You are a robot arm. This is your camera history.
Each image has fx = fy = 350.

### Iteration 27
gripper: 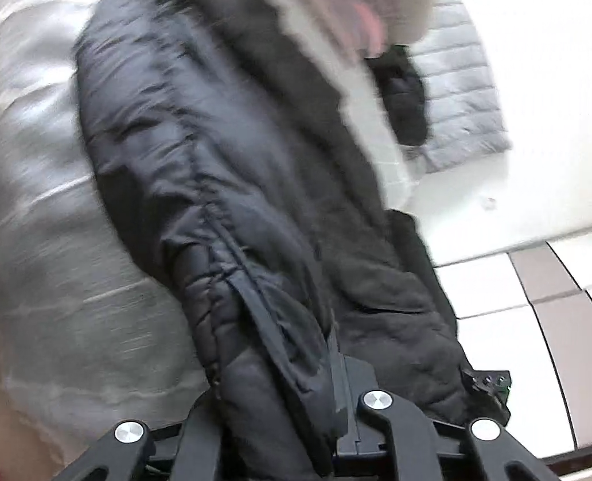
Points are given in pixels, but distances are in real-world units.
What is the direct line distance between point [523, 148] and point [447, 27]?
0.90 metres

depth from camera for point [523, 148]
1.86 metres


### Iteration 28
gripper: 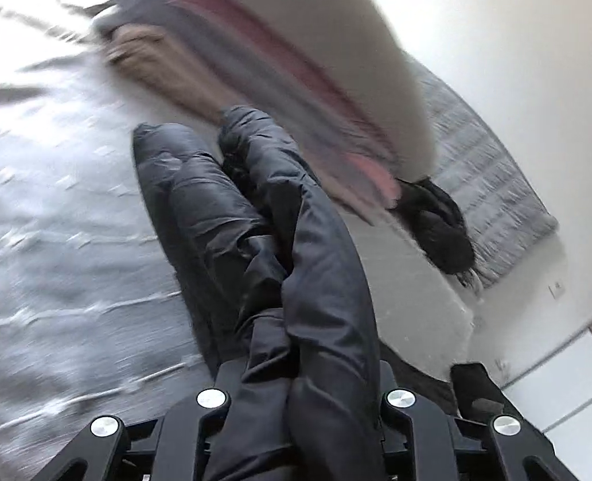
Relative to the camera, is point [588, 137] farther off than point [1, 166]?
Yes


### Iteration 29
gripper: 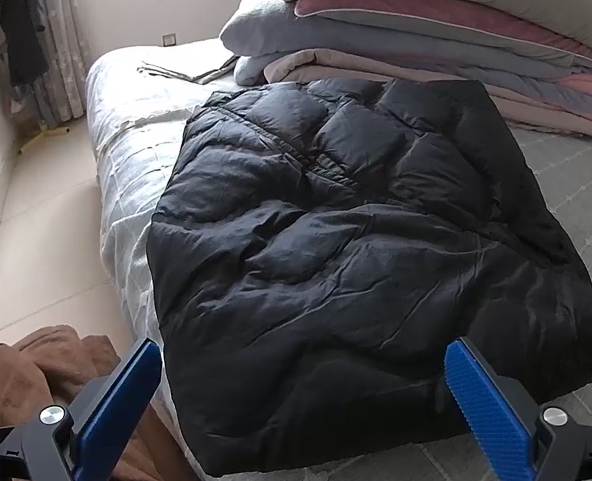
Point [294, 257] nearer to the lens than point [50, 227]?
Yes

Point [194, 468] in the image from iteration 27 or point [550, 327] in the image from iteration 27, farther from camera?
Point [550, 327] in the image from iteration 27

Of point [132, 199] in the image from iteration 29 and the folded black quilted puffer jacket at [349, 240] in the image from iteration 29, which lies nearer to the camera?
The folded black quilted puffer jacket at [349, 240] in the image from iteration 29

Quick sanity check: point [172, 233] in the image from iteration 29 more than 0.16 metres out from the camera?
Yes

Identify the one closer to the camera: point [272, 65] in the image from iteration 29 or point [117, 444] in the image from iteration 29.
Point [117, 444] in the image from iteration 29

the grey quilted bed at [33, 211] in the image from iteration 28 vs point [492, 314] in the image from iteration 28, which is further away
Point [492, 314] in the image from iteration 28

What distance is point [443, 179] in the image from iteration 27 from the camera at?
2.13 metres

